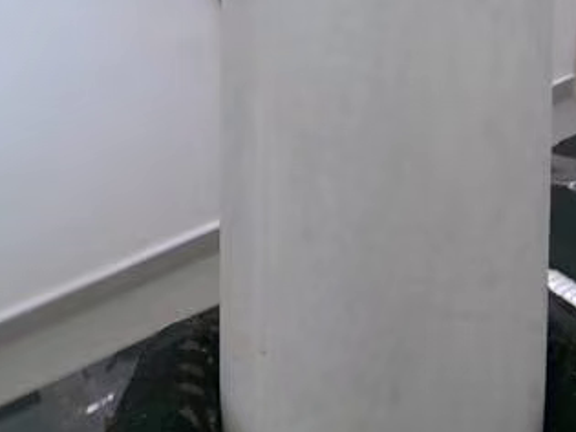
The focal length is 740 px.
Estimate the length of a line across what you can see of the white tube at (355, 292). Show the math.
Actual size ≈ 3.1 cm
Endpoints: (224, 291), (544, 294)
Size in the image = √((544 − 224)² + (294 − 291)²) = 320 px
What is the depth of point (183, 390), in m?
0.075
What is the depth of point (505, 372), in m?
0.067
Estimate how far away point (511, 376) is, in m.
0.068
